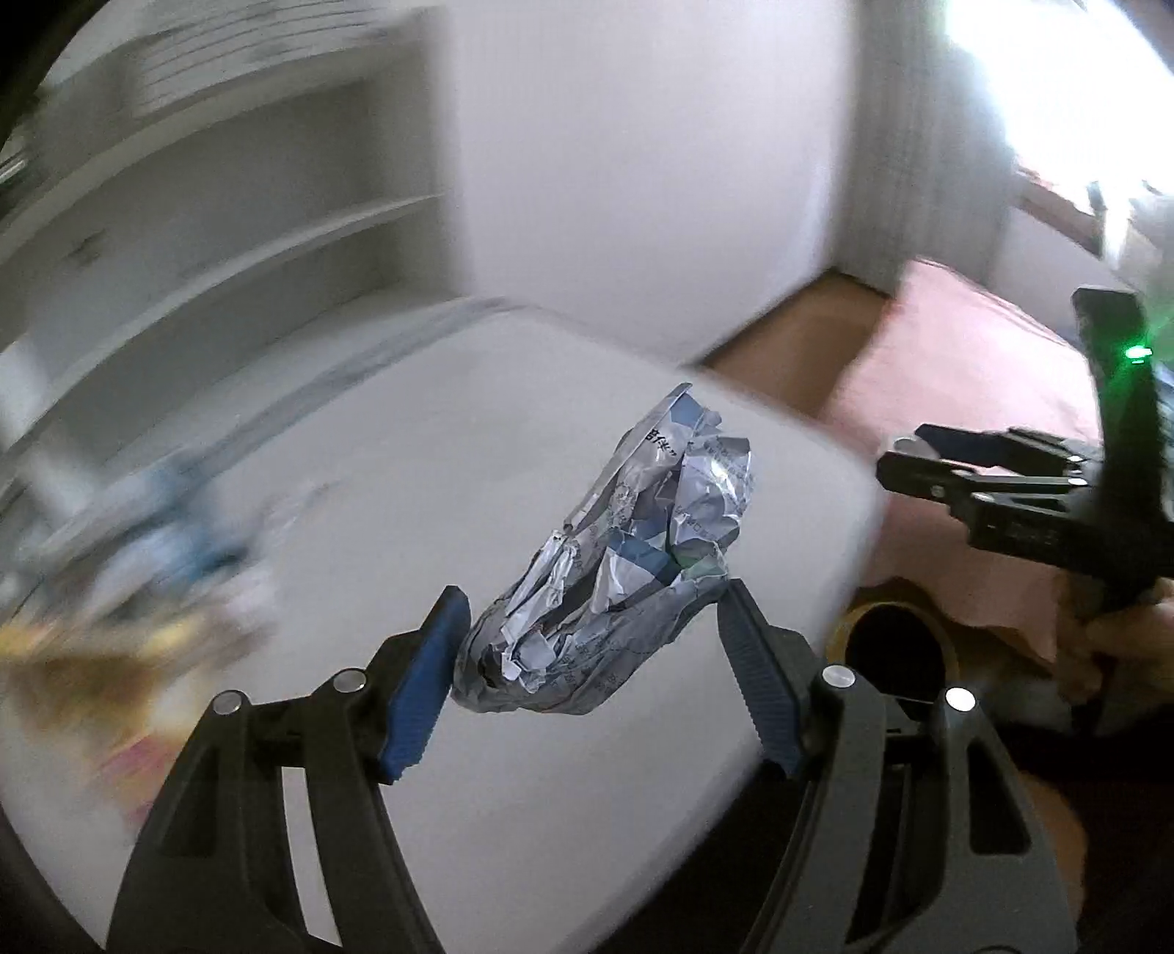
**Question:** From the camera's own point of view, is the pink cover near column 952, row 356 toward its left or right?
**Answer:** Right.

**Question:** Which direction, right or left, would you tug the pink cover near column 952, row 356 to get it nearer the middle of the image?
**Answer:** Left.

